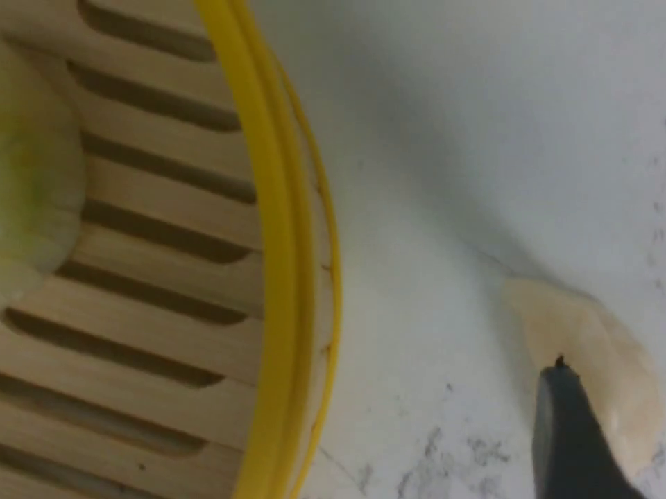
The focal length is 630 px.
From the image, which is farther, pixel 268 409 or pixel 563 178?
pixel 563 178

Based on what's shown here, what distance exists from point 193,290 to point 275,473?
0.055 meters

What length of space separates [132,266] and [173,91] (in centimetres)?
4.1

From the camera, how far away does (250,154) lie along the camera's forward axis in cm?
11.2

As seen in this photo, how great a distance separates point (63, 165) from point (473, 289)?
10.3 centimetres

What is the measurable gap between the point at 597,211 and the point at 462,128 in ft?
0.142

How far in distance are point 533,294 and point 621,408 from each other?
0.039m

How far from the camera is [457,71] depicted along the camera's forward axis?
6.84 inches

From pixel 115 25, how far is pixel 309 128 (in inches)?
2.04

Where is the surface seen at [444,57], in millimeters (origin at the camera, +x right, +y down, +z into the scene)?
(31, -53, 174)

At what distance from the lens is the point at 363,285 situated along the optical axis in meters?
0.170

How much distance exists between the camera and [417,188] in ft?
0.562

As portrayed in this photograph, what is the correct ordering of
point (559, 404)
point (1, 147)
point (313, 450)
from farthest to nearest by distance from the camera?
point (313, 450) > point (1, 147) > point (559, 404)

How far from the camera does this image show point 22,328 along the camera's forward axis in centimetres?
14.9

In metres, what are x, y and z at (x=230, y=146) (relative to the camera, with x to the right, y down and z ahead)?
(-0.023, -0.024, 0.147)

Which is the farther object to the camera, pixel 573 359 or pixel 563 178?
pixel 563 178

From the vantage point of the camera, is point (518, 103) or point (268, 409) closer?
point (268, 409)

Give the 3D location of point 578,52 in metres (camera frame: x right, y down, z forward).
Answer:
(0.068, -0.055, 0.171)

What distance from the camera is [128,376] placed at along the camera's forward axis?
0.146m

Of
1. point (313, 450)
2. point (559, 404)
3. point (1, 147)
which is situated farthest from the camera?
point (313, 450)

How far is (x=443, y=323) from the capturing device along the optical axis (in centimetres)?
16.7

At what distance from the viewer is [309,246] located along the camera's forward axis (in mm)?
111

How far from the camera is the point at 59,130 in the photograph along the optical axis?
0.144 metres
